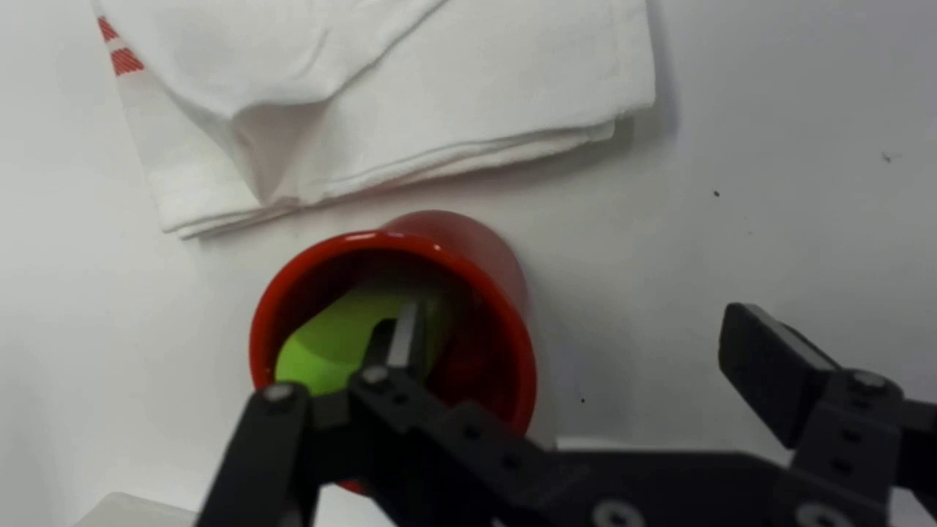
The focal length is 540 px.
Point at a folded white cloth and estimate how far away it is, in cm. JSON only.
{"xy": [468, 103], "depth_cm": 20.9}
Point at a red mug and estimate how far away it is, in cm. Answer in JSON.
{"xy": [483, 359], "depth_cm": 22.8}
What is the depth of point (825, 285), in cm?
21.3
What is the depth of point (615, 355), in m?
0.235
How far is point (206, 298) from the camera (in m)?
0.266
